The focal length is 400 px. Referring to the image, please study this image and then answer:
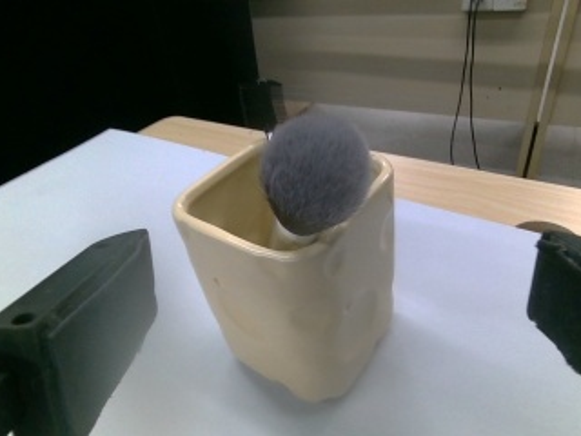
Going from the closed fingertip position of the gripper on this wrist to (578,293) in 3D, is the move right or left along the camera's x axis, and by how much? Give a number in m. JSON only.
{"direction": "right", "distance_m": 0.043}

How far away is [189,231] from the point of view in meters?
0.164

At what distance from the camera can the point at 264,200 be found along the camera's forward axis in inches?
8.82

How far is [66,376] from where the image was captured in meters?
0.061

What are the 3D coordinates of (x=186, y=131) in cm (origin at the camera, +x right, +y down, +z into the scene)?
(-15.0, -12.4, 57.2)

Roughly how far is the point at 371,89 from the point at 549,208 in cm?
124.5

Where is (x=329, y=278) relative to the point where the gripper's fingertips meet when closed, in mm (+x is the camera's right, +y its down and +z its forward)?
(2, 14, 35)

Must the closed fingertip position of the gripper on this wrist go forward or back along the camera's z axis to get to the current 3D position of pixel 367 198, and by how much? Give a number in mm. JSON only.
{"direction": "forward", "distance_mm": 44}

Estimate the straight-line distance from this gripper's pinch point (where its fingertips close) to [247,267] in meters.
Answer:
0.049

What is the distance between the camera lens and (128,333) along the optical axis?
3.07 inches

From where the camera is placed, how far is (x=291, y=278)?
14.1 cm

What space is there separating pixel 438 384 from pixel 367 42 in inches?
54.51

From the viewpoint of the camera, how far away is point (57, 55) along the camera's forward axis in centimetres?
90.4

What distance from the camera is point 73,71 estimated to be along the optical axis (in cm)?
94.3

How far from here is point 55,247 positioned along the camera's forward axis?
0.353 m

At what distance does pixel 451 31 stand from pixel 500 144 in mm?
425

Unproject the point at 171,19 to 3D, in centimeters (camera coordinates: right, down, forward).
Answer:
(-34.0, -57.1, 113.7)

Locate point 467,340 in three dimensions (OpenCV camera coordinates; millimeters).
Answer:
(100, 69, 218)

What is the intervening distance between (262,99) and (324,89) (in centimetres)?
146.8

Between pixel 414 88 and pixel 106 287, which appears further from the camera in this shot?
pixel 414 88

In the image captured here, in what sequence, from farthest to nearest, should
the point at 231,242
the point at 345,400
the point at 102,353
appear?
the point at 345,400, the point at 231,242, the point at 102,353

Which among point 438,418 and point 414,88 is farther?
point 414,88

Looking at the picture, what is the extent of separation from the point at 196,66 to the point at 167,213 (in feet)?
3.286

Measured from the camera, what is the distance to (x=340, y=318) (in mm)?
164

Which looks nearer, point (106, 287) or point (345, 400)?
point (106, 287)

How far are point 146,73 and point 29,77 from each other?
308 mm

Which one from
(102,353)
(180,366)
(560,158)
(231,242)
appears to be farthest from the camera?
(560,158)
